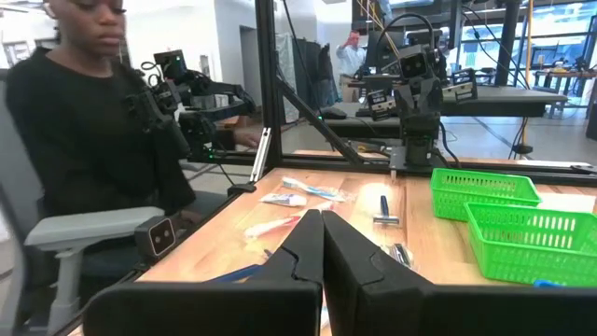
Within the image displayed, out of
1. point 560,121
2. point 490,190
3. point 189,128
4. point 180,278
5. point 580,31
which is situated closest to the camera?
point 180,278

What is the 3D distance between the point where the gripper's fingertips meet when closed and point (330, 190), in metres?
0.538

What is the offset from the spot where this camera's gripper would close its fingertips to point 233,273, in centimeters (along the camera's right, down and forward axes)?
(-9.1, 11.5, 27.9)

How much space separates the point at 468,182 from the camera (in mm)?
573

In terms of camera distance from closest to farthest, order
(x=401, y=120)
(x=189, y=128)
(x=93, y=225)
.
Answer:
1. (x=93, y=225)
2. (x=401, y=120)
3. (x=189, y=128)

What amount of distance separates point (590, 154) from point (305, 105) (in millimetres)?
3558

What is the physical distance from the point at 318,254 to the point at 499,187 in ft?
1.993

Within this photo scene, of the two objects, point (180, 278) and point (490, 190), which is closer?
point (180, 278)

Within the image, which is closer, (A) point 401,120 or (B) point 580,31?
(A) point 401,120

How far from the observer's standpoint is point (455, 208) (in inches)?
19.37

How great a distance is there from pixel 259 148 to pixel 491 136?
3.651 metres

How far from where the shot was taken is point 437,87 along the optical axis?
513 mm

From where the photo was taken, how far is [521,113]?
922 mm

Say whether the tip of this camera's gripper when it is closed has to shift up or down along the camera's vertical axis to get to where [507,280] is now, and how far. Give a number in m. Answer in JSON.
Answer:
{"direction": "down", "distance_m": 0.113}

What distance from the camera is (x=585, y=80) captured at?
3679 millimetres

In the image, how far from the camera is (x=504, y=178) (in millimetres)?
545

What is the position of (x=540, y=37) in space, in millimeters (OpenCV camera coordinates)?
(3060, -1648, 3749)

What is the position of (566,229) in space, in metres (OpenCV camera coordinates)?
(0.362, 0.080, 0.401)

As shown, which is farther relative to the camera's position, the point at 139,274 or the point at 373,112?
the point at 373,112

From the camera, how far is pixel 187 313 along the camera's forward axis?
0.112ft

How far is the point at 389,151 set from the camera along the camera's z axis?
0.855 meters

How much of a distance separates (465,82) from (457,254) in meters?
0.292

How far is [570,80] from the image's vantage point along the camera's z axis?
3.741 meters

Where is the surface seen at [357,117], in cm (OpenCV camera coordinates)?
(22.5, -19.2, 110.6)

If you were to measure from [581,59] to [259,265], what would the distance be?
4969 mm

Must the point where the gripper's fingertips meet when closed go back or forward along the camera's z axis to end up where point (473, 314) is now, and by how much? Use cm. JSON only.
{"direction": "back", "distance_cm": 7.5}

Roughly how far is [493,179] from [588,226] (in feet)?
0.613
